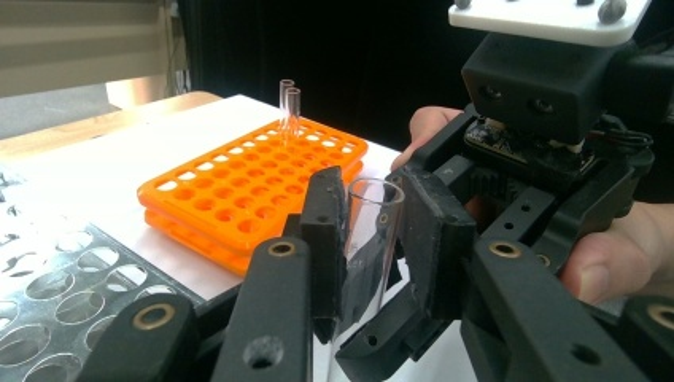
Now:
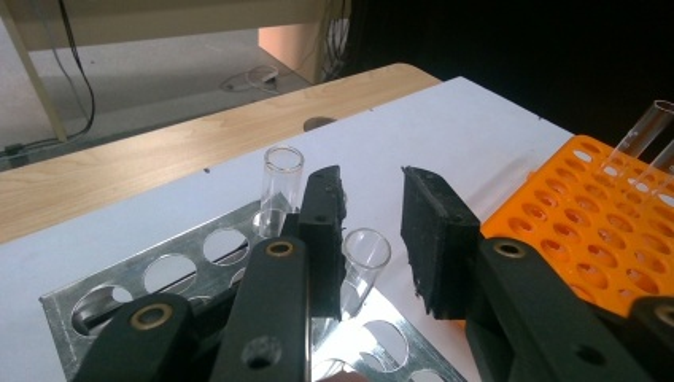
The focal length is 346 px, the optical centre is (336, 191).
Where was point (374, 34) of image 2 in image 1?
[213, 78]
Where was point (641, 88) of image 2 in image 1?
[411, 95]
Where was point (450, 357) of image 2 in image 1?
[154, 253]
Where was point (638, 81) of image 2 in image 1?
[408, 91]
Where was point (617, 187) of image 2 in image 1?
[295, 140]
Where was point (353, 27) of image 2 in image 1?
[193, 74]
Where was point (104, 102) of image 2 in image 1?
out of view
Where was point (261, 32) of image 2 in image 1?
[110, 89]
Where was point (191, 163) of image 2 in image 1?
out of view
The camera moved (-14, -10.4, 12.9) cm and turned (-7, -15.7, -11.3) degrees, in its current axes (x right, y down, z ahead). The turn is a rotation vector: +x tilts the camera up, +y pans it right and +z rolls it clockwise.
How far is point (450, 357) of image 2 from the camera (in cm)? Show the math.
In image 1: (154, 253)
Lens distortion: small
Corrected for the turn = (154, 253) rotated by (7, 15.7, 11.3) degrees = (259, 182)
Shift in x = 259 − 450 = -191 px
Pixels from centre = 259 − 336 = -77 px
Depth = (focal length × move right − pixels from centre × move ahead) / shift = (346 × (-14) − (-77) × 12.9) / (-191) = (-4844 − (-993.3)) / (-191) = -3850.7 / (-191) = 20.2 cm
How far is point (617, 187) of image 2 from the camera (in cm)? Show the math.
In image 1: (295, 140)
Lens distortion: small
Corrected for the turn = (295, 140) rotated by (7, 15.7, 11.3) degrees = (406, 97)
Shift in x = 406 − 617 = -211 px
Pixels from centre = 406 − 336 = 70 px
Depth = (focal length × move right − pixels from centre × move ahead) / shift = (346 × (-14) − 70 × 12.9) / (-211) = (-4844 − 903) / (-211) = -5747 / (-211) = 27.2 cm
